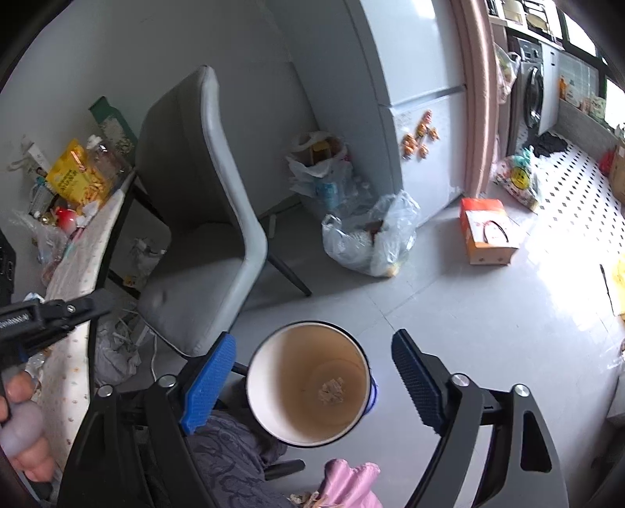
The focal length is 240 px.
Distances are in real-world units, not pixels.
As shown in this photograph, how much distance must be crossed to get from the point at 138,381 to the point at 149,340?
276 mm

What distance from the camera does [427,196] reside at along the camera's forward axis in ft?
2.848

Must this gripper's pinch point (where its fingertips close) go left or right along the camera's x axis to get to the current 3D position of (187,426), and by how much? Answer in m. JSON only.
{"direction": "left", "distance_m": 0.040}

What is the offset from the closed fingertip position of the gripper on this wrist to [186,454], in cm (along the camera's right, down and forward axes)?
(-3.4, 1.2, -8.8)

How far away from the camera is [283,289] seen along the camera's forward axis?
104.0cm

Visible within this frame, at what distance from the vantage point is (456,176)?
0.867 metres

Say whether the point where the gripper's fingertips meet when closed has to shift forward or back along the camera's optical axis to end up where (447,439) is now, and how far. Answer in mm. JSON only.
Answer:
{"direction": "back", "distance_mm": 83}

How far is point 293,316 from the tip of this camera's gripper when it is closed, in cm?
84.5

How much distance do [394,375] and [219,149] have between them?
31.66 inches

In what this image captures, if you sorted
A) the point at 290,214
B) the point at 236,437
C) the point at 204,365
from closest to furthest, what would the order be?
the point at 204,365, the point at 236,437, the point at 290,214

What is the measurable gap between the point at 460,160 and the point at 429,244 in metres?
0.402

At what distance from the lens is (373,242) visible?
36.53 inches

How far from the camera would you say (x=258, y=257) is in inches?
23.91

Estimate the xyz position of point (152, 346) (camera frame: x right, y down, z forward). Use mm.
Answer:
(-946, 463, 1131)

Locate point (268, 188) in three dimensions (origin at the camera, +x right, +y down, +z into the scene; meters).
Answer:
(-0.228, -0.406, 1.172)

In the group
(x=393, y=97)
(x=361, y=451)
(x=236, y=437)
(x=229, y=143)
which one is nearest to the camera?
(x=236, y=437)

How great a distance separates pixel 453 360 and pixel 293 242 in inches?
34.62

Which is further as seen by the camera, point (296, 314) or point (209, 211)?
point (296, 314)

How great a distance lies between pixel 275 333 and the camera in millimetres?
466

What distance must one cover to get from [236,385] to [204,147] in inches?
33.07

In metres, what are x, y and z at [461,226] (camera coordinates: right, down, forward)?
(0.660, -0.185, 0.907)

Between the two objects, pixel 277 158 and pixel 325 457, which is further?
pixel 277 158

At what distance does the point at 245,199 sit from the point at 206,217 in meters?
0.290

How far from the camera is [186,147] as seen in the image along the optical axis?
0.554 m

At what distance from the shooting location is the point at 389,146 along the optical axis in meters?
0.683

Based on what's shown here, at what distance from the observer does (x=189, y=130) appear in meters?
0.497

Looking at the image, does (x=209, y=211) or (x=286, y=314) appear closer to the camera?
(x=209, y=211)
